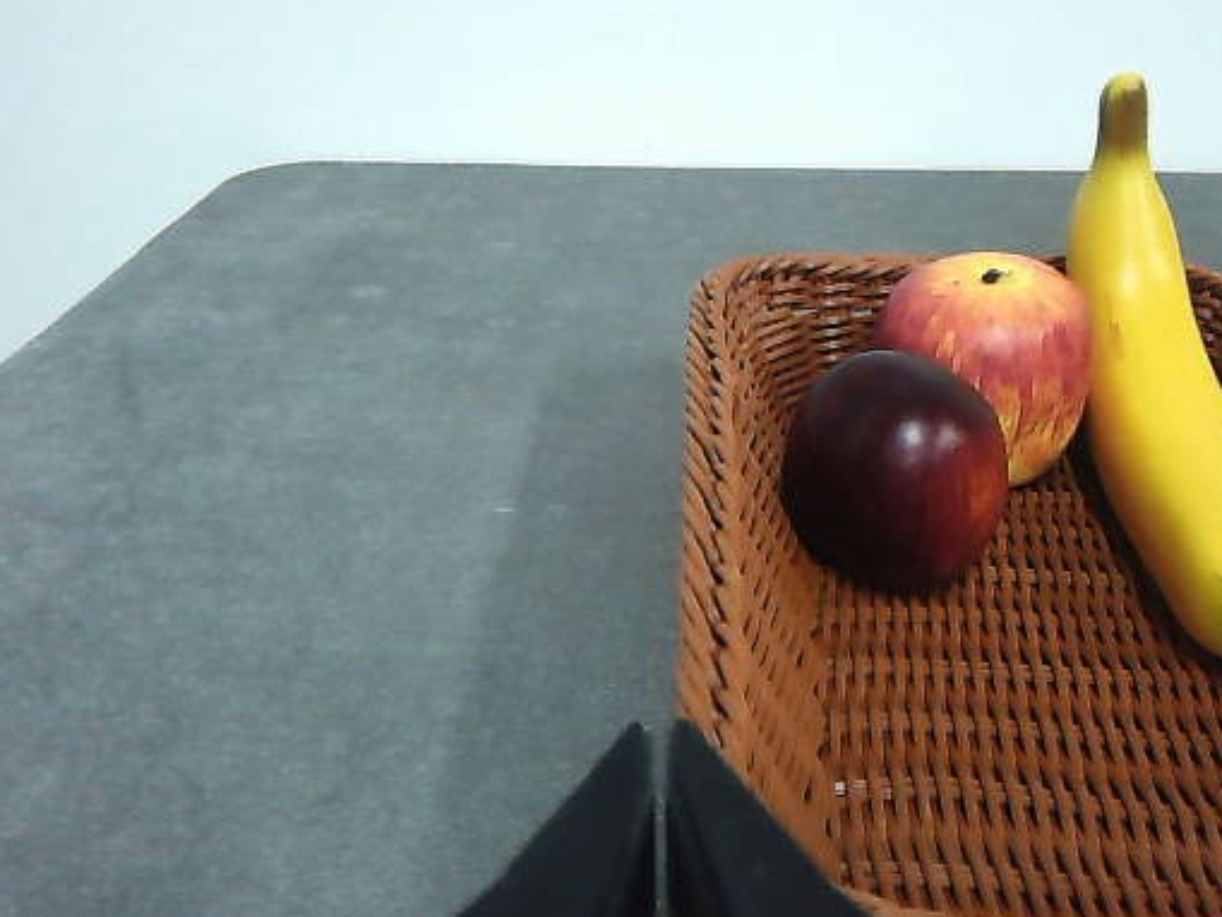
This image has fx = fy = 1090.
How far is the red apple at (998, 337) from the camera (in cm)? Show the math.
True span ≈ 6.9 cm
Opposite edges: (928, 263), (1076, 420)
Apparent span = √((1076 − 928)² + (420 − 263)²) = 216 px
Depth = focal length × true span / apparent span = 1090 × 6.9 / 216 = 34.8 cm
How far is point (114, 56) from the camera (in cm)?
65.7
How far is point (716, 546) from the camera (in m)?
0.25
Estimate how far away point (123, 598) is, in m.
0.33
